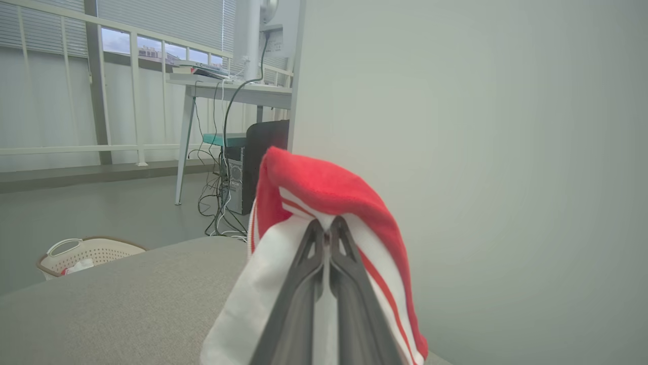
1. what is distance of the surface at <104, 299> to the camera
Roughly is fine.
39 cm
2. what is distance of the surface at <465, 17> to the camera
Roughly is fine.
47 cm
3. what is distance of the surface at <537, 17> to the camera
Roughly is fine.
40 cm
4. what is distance of the surface at <491, 211> to the camera
Roughly is fine.
52 cm
5. what is distance of the surface at <320, 76> to the camera
Roughly is fine.
71 cm
6. what is distance of the surface at <136, 271> to the camera
Roughly is fine.
47 cm
